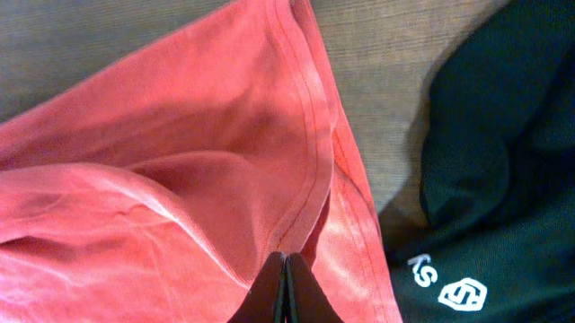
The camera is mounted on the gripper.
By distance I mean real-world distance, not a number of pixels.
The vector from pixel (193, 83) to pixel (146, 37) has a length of 5 cm.
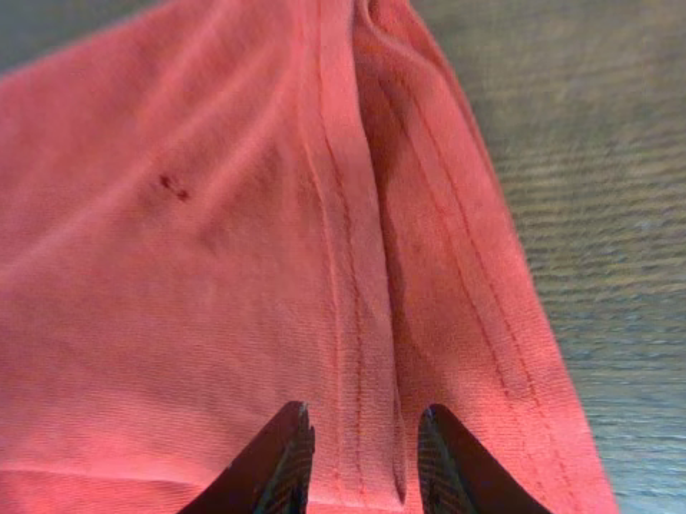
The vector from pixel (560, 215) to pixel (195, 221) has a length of 10 cm.
